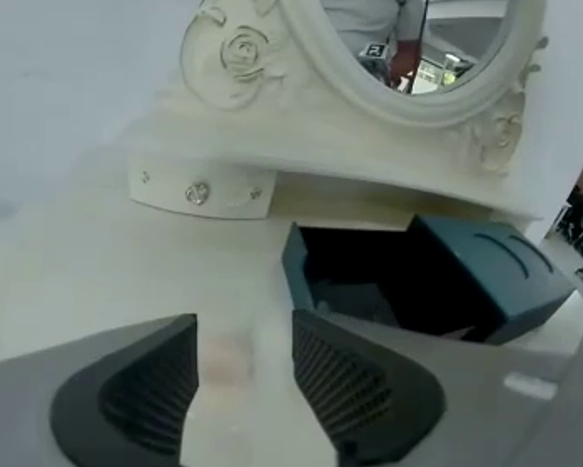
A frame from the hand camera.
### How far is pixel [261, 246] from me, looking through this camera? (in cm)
28.1 cm

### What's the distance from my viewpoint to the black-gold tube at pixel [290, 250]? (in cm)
not found

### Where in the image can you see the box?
[381, 272]

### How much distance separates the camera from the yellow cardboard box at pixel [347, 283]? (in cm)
no yellow cardboard box visible

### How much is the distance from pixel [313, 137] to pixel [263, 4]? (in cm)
19.6 cm

